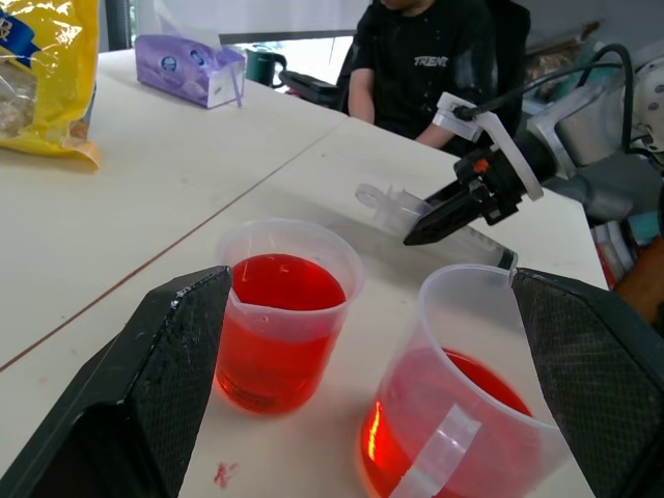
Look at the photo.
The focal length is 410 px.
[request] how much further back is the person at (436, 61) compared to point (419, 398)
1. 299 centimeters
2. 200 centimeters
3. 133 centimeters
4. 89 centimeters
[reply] 4.
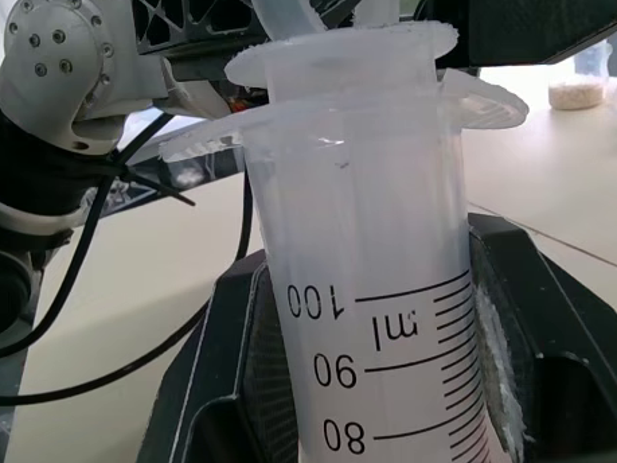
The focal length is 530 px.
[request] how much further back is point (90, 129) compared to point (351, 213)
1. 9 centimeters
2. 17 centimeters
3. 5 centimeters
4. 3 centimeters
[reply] 2.
